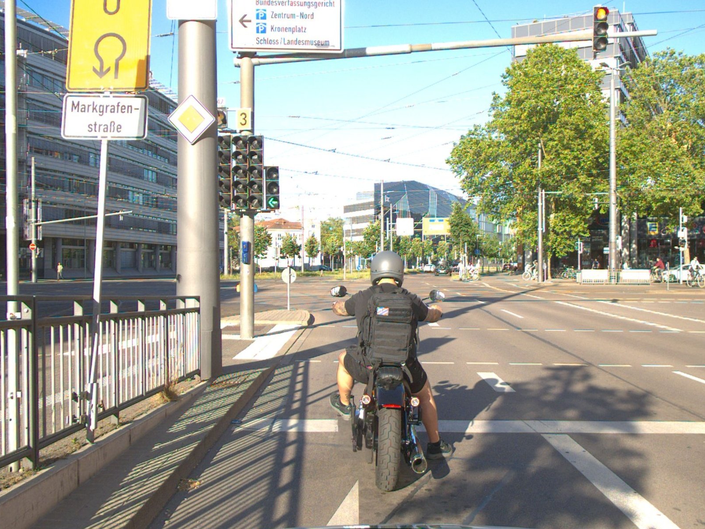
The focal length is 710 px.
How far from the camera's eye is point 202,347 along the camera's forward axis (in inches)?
331

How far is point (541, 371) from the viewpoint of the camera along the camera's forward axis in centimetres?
1031

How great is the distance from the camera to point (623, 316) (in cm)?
2085

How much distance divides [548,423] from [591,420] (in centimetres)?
49

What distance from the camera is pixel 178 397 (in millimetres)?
6928

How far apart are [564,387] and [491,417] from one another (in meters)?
2.11

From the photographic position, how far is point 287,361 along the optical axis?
434 inches

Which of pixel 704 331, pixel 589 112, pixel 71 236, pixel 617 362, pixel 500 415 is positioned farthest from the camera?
pixel 71 236

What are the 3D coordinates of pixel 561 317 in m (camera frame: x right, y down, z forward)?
(5.98, 1.44, 20.17)

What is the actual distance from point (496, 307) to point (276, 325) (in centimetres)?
992

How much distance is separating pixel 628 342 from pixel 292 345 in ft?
22.4

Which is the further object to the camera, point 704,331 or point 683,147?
point 683,147

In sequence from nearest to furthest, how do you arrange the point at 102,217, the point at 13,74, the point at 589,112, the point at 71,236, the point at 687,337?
the point at 13,74
the point at 687,337
the point at 589,112
the point at 102,217
the point at 71,236

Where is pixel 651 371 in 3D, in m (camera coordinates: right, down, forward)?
(4.39, 1.50, 10.31)

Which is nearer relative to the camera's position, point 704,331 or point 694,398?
point 694,398

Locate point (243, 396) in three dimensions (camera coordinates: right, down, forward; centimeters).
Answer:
(-115, 132, 755)

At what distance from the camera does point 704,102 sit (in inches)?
2306

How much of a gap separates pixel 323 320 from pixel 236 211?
528 centimetres

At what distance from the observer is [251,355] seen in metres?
11.4

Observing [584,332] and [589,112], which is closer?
[584,332]

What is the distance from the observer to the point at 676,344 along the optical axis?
14.0m

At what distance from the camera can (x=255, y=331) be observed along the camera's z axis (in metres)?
14.1

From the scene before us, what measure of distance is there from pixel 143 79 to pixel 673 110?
65.8 meters
